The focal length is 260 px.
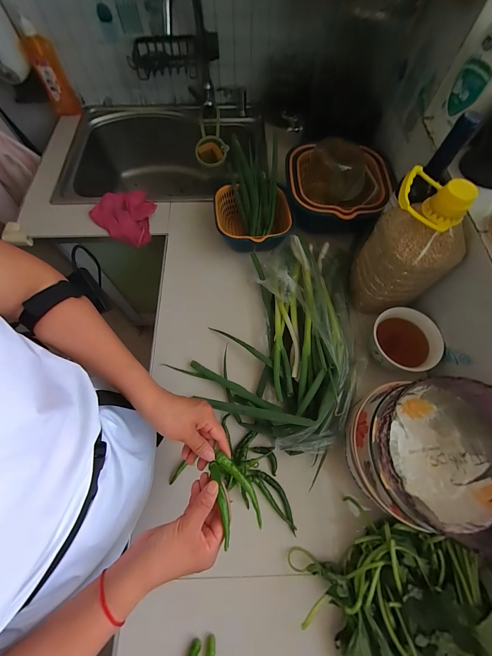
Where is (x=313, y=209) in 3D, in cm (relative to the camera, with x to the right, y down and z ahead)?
(15.1, -26.4, 58.1)

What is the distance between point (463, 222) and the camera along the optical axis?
395 millimetres

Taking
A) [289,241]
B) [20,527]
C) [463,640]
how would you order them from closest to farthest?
[20,527] < [463,640] < [289,241]

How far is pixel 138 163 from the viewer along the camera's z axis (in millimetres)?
996

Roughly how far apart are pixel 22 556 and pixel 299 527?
1.411 feet

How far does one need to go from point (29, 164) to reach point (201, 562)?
115.1cm

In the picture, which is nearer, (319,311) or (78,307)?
(78,307)

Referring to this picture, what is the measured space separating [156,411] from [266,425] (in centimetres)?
20.0

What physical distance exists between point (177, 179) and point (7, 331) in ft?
3.239

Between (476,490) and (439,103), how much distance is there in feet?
2.226

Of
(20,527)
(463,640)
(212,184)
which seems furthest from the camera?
(212,184)

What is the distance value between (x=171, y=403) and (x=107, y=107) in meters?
1.077

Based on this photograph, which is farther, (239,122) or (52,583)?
(239,122)

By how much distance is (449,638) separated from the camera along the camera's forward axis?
313 millimetres

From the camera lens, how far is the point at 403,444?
40.4 cm

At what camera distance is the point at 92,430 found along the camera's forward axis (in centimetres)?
27.1

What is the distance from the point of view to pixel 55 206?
701 mm

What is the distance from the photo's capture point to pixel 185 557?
10.75 inches

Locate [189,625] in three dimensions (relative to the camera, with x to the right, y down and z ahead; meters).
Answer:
(-0.083, 0.434, 0.380)

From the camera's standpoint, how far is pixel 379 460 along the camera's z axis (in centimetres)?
34.3

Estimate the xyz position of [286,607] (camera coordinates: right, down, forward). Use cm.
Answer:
(6.0, 41.5, 38.7)

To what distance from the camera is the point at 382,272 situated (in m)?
0.464

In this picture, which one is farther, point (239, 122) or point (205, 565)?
point (239, 122)
